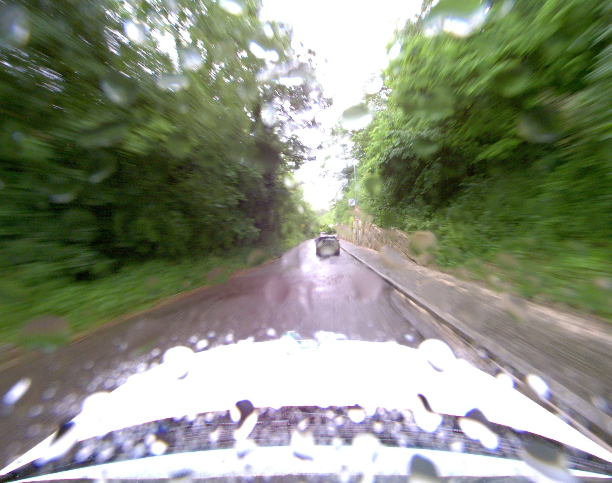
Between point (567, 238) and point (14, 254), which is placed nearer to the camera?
point (14, 254)

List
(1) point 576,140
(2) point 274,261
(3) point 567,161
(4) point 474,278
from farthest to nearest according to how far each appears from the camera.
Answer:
1. (2) point 274,261
2. (4) point 474,278
3. (3) point 567,161
4. (1) point 576,140

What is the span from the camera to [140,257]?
8.82 m

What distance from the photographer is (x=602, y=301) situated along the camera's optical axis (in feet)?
13.9

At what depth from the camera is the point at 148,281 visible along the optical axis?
6882 millimetres

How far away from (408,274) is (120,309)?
7.45 metres

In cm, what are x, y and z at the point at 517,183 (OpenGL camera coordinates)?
(583, 160, -785)

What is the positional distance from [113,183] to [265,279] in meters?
5.31

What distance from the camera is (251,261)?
1426cm

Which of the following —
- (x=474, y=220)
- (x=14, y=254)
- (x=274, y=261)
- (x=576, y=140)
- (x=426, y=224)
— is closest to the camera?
(x=14, y=254)

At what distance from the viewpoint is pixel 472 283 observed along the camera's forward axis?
6612mm

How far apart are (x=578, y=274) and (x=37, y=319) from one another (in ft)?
29.0

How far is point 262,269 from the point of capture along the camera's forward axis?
13365mm

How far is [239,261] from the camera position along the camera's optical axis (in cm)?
1299

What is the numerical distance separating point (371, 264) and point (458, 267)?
3.90 metres

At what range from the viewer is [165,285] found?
23.7 feet

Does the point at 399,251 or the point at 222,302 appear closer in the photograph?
the point at 222,302

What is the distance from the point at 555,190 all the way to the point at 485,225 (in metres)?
2.64

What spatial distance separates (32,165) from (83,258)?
1789 mm

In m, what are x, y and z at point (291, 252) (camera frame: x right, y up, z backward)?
(-1.21, -0.88, -23.40)

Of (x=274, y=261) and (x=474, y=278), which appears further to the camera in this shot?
(x=274, y=261)

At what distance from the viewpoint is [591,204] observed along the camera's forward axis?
5.29m

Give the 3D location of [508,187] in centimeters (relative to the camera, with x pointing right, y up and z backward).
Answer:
(562, 149, -789)
